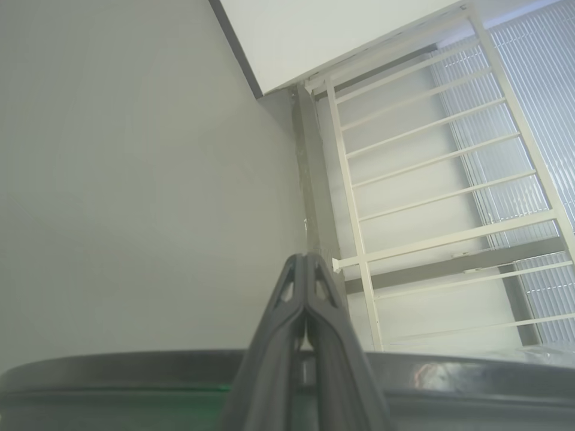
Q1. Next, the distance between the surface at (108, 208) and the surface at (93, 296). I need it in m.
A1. 0.167 m.

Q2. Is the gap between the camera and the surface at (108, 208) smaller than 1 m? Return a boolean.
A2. True

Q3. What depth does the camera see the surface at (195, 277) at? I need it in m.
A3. 0.739 m.

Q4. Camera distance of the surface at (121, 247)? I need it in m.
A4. 0.602 m.

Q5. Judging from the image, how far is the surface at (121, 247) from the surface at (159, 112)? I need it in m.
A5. 0.366 m.

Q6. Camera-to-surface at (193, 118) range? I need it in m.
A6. 0.869 m.

